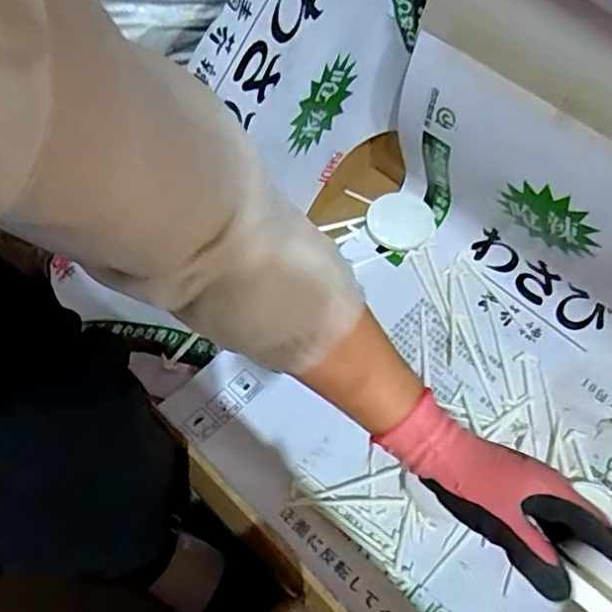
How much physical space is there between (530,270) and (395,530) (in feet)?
1.097

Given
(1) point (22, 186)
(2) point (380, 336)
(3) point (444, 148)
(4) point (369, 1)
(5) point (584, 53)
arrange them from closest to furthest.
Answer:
(1) point (22, 186) < (2) point (380, 336) < (5) point (584, 53) < (4) point (369, 1) < (3) point (444, 148)

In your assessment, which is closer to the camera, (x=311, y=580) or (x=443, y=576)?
(x=311, y=580)

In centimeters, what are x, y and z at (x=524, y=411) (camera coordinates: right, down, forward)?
(24.2, 11.7, 67.2)

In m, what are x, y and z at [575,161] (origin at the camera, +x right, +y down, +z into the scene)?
(0.239, -0.127, 0.545)

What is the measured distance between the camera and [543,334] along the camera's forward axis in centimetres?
71.2

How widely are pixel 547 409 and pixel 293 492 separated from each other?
11.53 inches

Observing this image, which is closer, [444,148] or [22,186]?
[22,186]

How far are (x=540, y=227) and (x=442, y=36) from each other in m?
0.212

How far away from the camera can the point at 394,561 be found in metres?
0.610

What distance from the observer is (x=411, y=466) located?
402 millimetres

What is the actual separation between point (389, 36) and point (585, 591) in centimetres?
51.4

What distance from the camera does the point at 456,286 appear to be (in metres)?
0.748

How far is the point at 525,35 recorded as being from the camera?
541 mm

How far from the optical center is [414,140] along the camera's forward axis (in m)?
0.689

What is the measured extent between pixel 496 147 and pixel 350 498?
0.382m

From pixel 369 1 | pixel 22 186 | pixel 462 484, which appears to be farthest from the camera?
pixel 369 1

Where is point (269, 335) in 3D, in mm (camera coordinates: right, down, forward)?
(-24, 20, 406)

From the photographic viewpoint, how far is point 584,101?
1.749 ft

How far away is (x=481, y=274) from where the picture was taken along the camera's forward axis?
75.1 centimetres

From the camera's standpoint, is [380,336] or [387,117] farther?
[387,117]

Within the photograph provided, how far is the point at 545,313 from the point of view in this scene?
719 millimetres

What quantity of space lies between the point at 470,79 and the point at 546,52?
0.067 meters
